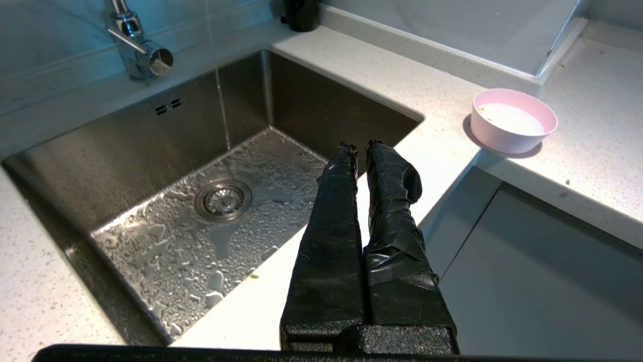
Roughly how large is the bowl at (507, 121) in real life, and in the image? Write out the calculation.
True size ≈ 11.9 cm
Opposite edges: (471, 116), (555, 128)
Size in pixels = √((555 - 471)² + (128 - 116)²) = 85 px
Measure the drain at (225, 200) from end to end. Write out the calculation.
True size ≈ 11.1 cm
Opposite edges: (196, 200), (250, 200)
Size in pixels = 250 - 196 = 54 px
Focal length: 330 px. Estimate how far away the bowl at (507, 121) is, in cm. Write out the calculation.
Distance from the camera = focal length × true size / size in pixels = 330 × 11.9 / 85 = 46.2 cm
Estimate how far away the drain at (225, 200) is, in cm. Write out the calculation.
Distance from the camera = focal length × true size / size in pixels = 330 × 11.1 / 54 = 67.8 cm
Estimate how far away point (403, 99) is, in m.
0.571
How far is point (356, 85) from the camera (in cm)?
60.6
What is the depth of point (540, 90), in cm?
57.1
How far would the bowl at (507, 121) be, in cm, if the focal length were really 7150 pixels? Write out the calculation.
Distance from the camera = focal length × true size / size in pixels = 7150 × 11.9 / 85 = 1001.0 cm
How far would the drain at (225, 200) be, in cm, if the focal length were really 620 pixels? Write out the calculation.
Distance from the camera = focal length × true size / size in pixels = 620 × 11.1 / 54 = 127.4 cm
